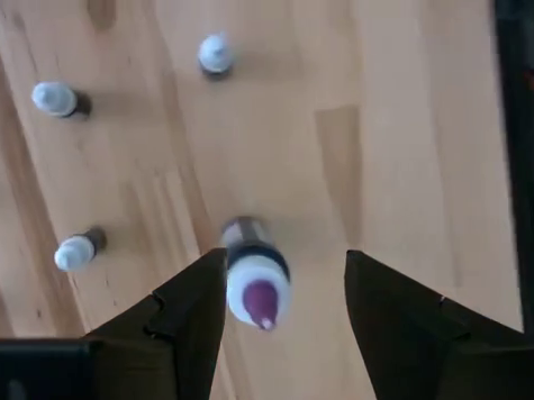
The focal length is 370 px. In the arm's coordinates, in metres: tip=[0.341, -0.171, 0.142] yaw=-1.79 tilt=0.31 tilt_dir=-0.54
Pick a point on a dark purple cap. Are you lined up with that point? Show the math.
Dark purple cap: pixel (260, 291)
Going straight down, the gripper lands at: (263, 234)
Gap right in the picture ≈ -0.005 m
Gap up in the picture ≈ -0.018 m
Picture right, in the arm's axes = (cos(yaw), sin(yaw)) = (cos(-1.79), sin(-1.79)) = (-0.217, -0.976)
Picture up, in the arm's axes = (-sin(yaw), cos(yaw)) = (0.976, -0.217)
Move = gap right × picture right + gap up × picture up = -0.005 × (-0.217, -0.976) + (-0.018) × (0.976, -0.217) = (-0.016, 0.009) m
New position = tip + move = (0.341, -0.171) + (-0.016, 0.009) = (0.325, -0.162) m
Length of the move = √((-0.016)² + 0.009²) = 0.018 m
Lined up (within 0.02 m)? 0.018 < 0.02, so yes
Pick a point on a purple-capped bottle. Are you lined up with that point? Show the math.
Purple-capped bottle: pixel (258, 269)
Going straight down, the gripper lands at: (263, 234)
Gap right in the picture ≈ -0.006 m
Gap up in the picture ≈ -0.010 m
Picture right, in the arm's axes = (cos(yaw), sin(yaw)) = (cos(-1.79), sin(-1.79)) = (-0.217, -0.976)
Picture up, in the arm's axes = (-sin(yaw), cos(yaw)) = (0.976, -0.217)
Move = gap right × picture right + gap up × picture up = -0.006 × (-0.217, -0.976) + (-0.010) × (0.976, -0.217) = (-0.008, 0.008) m
New position = tip + move = (0.341, -0.171) + (-0.008, 0.008) = (0.333, -0.163) m
Length of the move = √((-0.008)² + 0.008²) = 0.011 m
Lined up (within 0.02 m)? 0.011 < 0.02, so yes
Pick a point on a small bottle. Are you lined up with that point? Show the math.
Small bottle: pixel (78, 251)
Going straight down, the gripper lands at: (263, 234)
Gap right in the picture ≈ -0.101 m
Gap up in the picture ≈ -0.011 m
Picture right, in the arm's axes = (cos(yaw), sin(yaw)) = (cos(-1.79), sin(-1.79)) = (-0.217, -0.976)
Picture up, in the arm's axes = (-sin(yaw), cos(yaw)) = (0.976, -0.217)
Move = gap right × picture right + gap up × picture up = -0.101 × (-0.217, -0.976) + (-0.011) × (0.976, -0.217) = (0.011, 0.101) m
New position = tip + move = (0.341, -0.171) + (0.011, 0.101) = (0.352, -0.070) m
Length of the move = √(0.011² + 0.101²) = 0.102 m
Lined up (within 0.02 m)? 0.102 ≥ 0.02, so no
